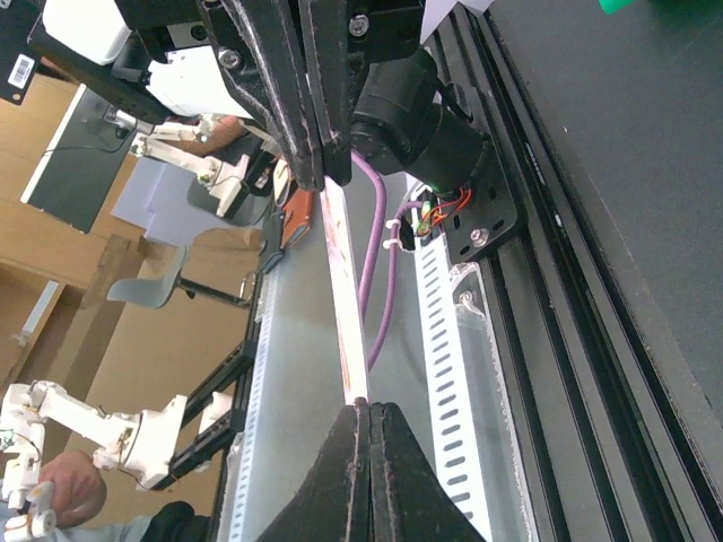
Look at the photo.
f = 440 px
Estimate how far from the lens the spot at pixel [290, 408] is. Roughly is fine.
It's 55 cm away.
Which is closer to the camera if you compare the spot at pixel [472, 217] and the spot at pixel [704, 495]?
The spot at pixel [704, 495], it seems.
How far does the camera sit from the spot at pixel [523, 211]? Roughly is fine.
Around 33 cm.
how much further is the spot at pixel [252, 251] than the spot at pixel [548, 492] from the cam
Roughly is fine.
About 316 cm further away.
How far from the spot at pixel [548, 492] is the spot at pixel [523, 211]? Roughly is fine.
The distance is about 19 cm.
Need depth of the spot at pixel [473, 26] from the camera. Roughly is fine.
53 cm or so.
